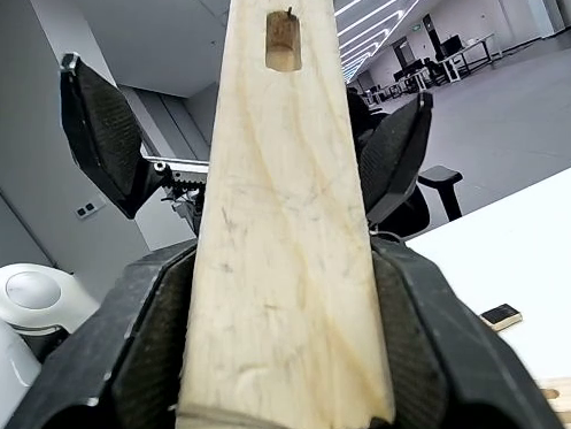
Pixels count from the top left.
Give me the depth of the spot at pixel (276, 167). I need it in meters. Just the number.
0.083

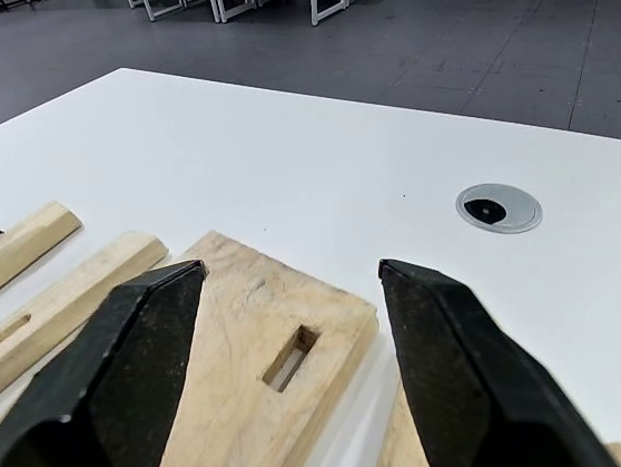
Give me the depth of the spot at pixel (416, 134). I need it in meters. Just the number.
0.363

